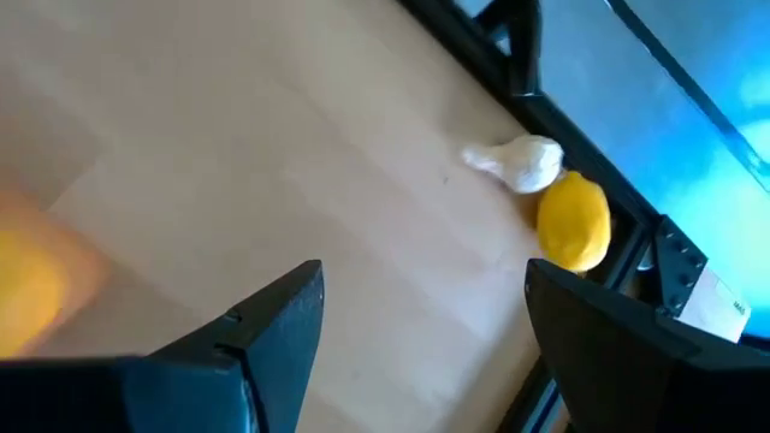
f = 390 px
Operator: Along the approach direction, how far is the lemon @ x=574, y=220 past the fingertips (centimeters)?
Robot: 15.9 cm
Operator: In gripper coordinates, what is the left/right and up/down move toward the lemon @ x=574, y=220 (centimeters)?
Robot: right 12.3 cm / down 4.3 cm
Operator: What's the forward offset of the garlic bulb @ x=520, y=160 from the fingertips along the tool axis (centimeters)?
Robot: 16.9 cm
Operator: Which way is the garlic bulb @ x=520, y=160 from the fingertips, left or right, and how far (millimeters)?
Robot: right 83 mm
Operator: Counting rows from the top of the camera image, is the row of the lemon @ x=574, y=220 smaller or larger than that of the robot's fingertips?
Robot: smaller
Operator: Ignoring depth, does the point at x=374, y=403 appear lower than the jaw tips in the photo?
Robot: yes
